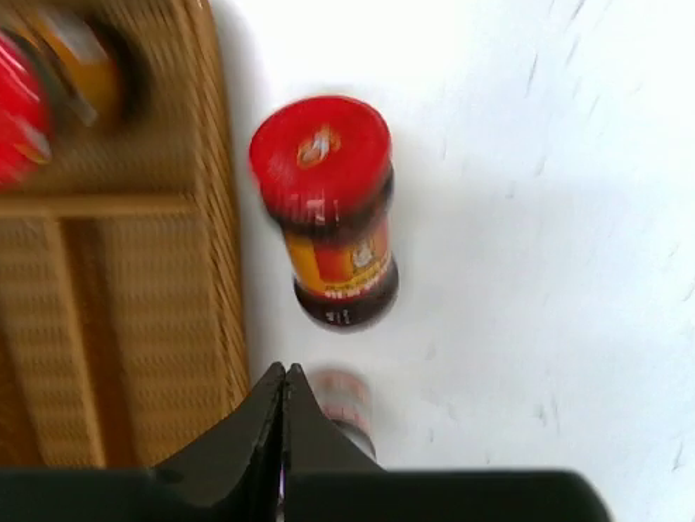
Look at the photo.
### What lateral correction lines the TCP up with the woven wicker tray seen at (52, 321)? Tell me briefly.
Around 18.0 cm to the left.

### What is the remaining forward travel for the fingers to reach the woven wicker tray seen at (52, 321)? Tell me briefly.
16.5 cm along the approach axis.

